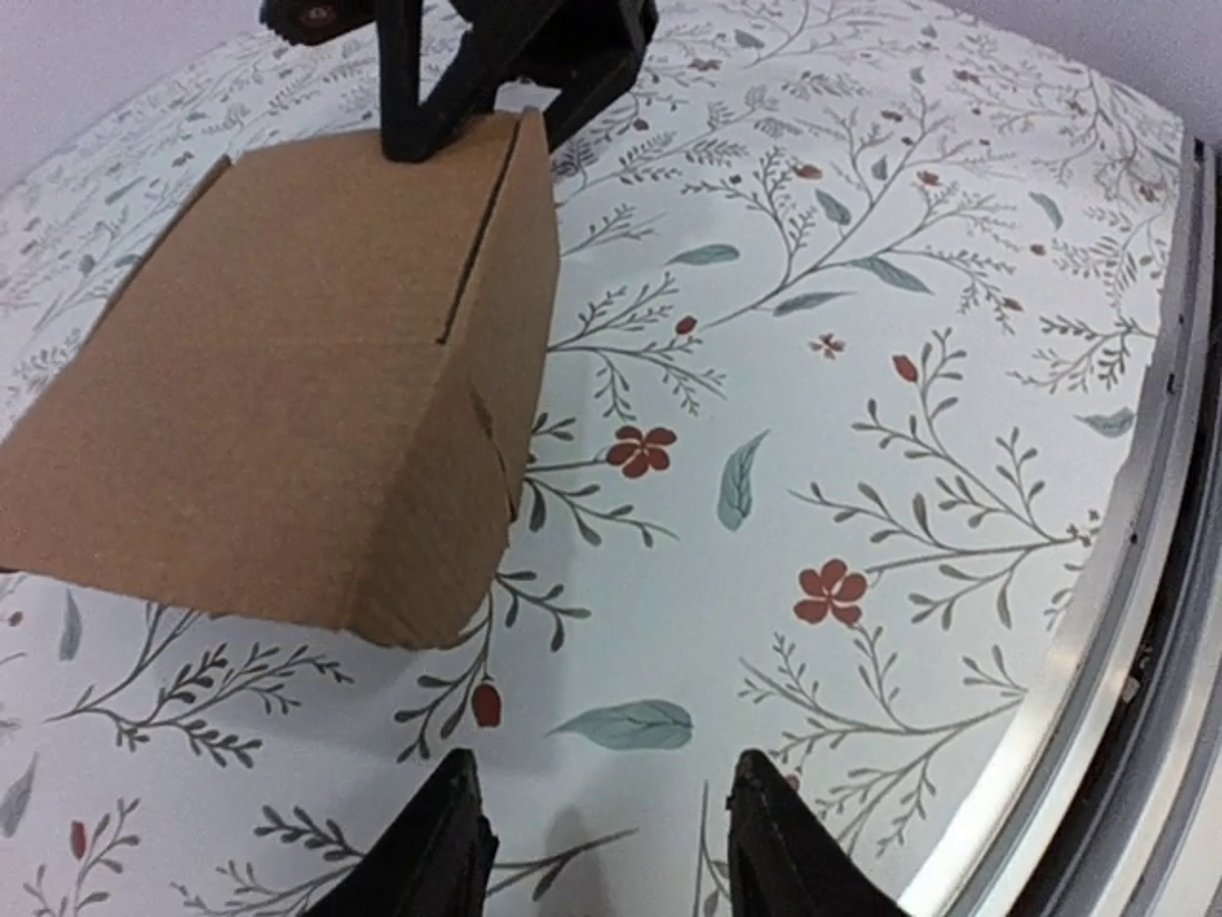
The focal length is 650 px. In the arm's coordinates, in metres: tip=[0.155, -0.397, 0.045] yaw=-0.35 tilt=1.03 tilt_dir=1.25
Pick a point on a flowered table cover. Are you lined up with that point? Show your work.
Flowered table cover: pixel (867, 228)
Going straight down, the gripper lands at: (617, 800)
Gap right in the picture ≈ 0.097 m
Gap up in the picture ≈ 0.187 m
Picture right, in the arm's axes = (cos(yaw), sin(yaw)) = (cos(-0.35), sin(-0.35)) = (0.939, -0.343)
Picture up, in the arm's axes = (-sin(yaw), cos(yaw)) = (0.343, 0.939)
Move = gap right · picture right + gap up · picture up = 0.097 · (0.939, -0.343) + 0.187 · (0.343, 0.939) = (0.155, 0.142) m
New position = tip + move = (0.155, -0.397) + (0.155, 0.142) = (0.310, -0.255) m
Distance to move = √(0.155² + 0.142²) = 0.210 m
Lined up (within 0.02 m)? 0.210 ≥ 0.02, so no
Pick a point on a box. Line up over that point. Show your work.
Box: pixel (281, 434)
Going straight down, the gripper lands at: (617, 800)
Gap right in the picture ≈ -0.058 m
Gap up in the picture ≈ 0.054 m
Picture right, in the arm's axes = (cos(yaw), sin(yaw)) = (cos(-0.35), sin(-0.35)) = (0.939, -0.343)
Picture up, in the arm's axes = (-sin(yaw), cos(yaw)) = (0.343, 0.939)
Move = gap right · picture right + gap up · picture up = -0.058 · (0.939, -0.343) + 0.054 · (0.343, 0.939) = (-0.036, 0.071) m
New position = tip + move = (0.155, -0.397) + (-0.036, 0.071) = (0.119, -0.326) m
Distance to move = √((-0.036)² + 0.071²) = 0.080 m
Lined up before moving (within 0.02 m)? 0.080 ≥ 0.02, so no
